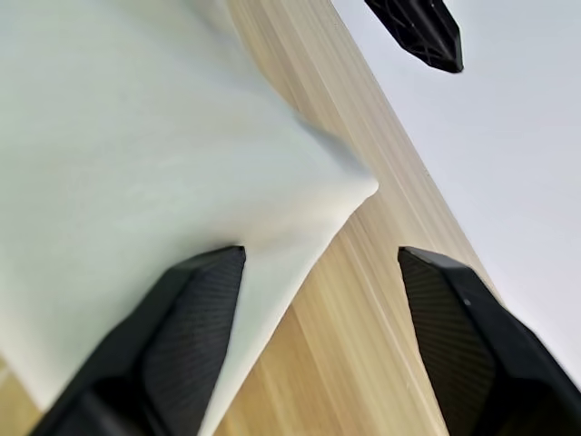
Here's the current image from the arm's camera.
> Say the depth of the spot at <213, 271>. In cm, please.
Somewhere near 7.5 cm.
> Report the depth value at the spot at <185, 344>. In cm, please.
Its depth is about 6.2 cm.
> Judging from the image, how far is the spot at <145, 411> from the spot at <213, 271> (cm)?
Close to 3.4 cm.
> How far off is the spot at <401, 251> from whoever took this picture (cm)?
Maybe 10.2 cm.
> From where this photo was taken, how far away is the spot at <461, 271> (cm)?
It's about 7.0 cm away.
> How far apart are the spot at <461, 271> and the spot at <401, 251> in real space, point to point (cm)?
Estimated: 3.2 cm.
